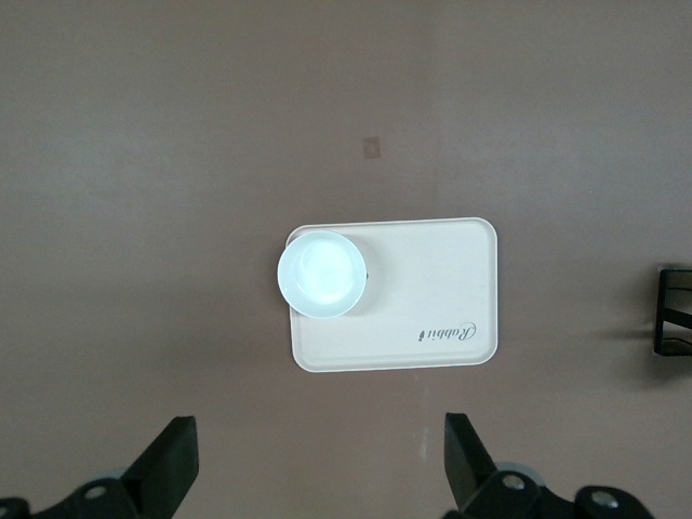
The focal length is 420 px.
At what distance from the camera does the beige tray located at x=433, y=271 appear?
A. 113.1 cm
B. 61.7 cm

B

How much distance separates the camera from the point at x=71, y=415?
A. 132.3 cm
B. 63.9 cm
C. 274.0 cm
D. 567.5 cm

B

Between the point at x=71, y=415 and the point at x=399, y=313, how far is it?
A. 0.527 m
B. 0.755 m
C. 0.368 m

A

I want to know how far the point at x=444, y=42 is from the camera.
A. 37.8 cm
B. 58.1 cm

B

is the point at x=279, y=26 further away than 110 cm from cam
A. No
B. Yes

A

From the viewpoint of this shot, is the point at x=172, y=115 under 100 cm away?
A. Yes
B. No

A

